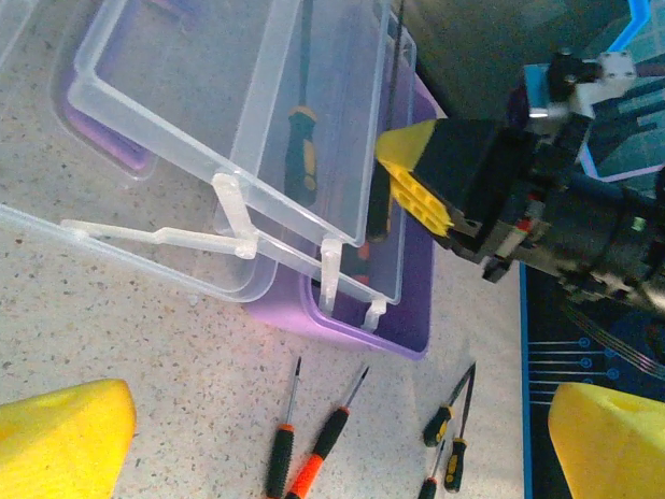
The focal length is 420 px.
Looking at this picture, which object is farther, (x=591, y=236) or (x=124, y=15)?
(x=124, y=15)

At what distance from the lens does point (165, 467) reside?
0.23 meters

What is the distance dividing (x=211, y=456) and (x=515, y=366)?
601 mm

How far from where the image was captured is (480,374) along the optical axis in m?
0.59

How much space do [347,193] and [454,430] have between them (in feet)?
1.36

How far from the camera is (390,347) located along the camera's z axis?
0.981ft

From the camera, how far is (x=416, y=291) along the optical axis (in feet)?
1.19

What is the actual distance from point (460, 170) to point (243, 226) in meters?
0.12

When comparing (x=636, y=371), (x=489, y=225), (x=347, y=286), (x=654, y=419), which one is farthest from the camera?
(x=636, y=371)

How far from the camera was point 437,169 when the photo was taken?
221 millimetres

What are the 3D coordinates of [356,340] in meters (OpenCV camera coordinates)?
(0.016, 0.060, 0.277)

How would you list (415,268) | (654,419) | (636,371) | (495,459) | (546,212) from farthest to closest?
(636,371) → (495,459) → (415,268) → (546,212) → (654,419)

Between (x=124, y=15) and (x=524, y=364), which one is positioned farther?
(x=524, y=364)

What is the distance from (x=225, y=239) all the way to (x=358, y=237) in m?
0.06

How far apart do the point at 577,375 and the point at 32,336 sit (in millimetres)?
805

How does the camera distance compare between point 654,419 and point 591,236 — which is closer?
point 654,419

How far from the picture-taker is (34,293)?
0.20 m

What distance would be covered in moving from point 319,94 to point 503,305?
580mm

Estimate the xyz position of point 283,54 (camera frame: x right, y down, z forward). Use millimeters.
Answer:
(-21, -84, 180)

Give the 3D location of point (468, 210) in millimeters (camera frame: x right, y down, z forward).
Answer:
(69, -20, 213)

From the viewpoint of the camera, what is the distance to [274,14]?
0.20 m

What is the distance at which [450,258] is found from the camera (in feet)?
1.88

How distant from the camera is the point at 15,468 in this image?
6.2 centimetres
